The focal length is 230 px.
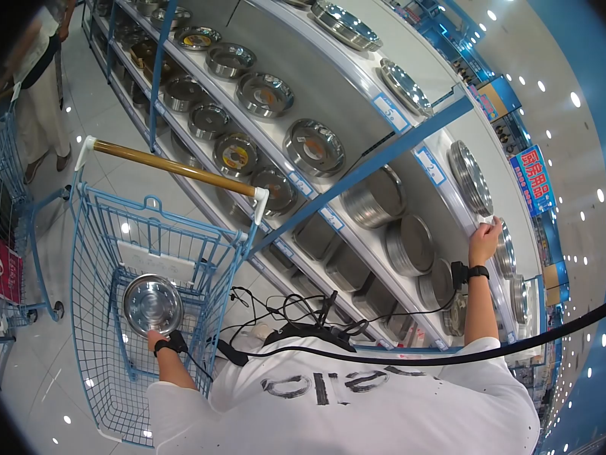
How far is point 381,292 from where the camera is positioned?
43.56 inches

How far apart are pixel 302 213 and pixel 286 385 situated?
0.64 meters

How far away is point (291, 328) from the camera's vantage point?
0.48 meters

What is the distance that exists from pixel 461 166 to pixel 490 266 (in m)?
0.32

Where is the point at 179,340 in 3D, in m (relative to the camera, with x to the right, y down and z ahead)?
(-0.339, 0.299, 0.511)

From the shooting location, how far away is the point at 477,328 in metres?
0.34

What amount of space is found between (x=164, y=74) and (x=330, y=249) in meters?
1.27

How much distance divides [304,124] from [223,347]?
709mm

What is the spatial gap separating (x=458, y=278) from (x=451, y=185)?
224mm

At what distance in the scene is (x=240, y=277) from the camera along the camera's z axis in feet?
4.54

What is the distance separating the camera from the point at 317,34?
1.318 ft

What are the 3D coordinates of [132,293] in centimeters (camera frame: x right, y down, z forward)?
(-56.6, 20.9, 59.2)

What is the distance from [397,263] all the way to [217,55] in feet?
3.30

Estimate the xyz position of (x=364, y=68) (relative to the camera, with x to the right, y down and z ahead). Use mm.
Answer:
(135, -367, 429)

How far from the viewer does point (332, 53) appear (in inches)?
16.38

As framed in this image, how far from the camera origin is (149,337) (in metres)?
0.51

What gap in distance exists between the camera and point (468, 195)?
47.5 centimetres

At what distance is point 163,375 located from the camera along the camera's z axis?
367mm
